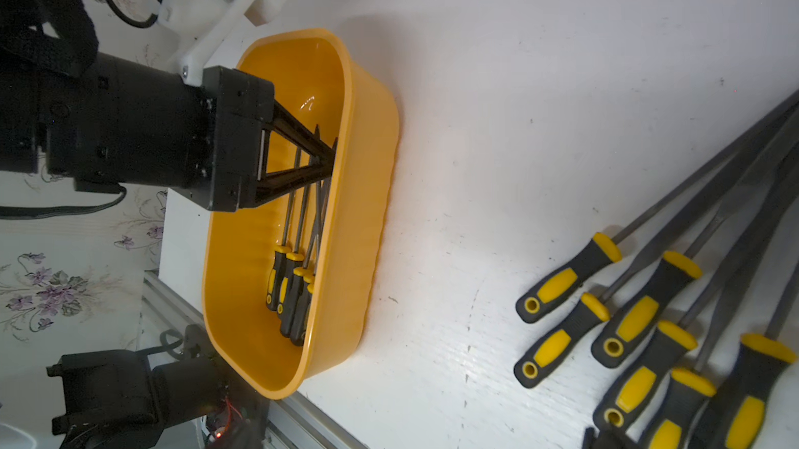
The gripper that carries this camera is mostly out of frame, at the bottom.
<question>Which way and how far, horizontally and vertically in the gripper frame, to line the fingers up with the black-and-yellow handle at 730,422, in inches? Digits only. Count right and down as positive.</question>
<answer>[5.1, 1.5]</answer>
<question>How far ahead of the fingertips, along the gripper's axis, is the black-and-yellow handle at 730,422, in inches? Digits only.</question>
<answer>1.4</answer>
